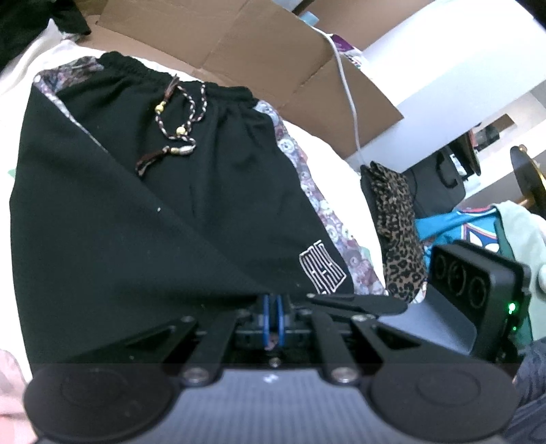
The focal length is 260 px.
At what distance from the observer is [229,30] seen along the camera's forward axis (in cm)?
37.3

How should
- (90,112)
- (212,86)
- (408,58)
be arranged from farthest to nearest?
(408,58) → (212,86) → (90,112)

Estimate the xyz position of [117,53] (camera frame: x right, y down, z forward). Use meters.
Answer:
(-0.231, -0.273, 0.239)

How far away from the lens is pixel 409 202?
0.581m

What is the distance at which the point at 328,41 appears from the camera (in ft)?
1.263

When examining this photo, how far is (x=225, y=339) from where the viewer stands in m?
0.077

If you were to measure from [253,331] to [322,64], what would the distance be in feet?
1.803

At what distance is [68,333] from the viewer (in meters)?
0.135

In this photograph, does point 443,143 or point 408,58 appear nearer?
point 408,58

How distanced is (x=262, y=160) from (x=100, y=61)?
11.99 inches

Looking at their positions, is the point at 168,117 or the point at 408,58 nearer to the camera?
the point at 168,117

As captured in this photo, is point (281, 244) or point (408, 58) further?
point (408, 58)

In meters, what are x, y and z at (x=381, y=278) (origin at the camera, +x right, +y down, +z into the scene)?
(0.214, 0.081, 0.458)

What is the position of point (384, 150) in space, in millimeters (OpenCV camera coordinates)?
(297, -232, 597)

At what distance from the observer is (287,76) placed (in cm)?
47.0

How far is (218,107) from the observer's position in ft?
1.124

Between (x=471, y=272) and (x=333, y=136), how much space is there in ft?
1.839

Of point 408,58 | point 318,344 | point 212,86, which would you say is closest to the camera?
point 318,344

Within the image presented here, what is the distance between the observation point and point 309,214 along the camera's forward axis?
401 mm

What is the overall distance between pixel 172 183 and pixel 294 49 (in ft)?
1.299

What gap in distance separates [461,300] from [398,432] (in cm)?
14.2

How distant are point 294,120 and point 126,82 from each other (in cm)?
41.6

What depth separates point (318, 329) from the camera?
83 mm
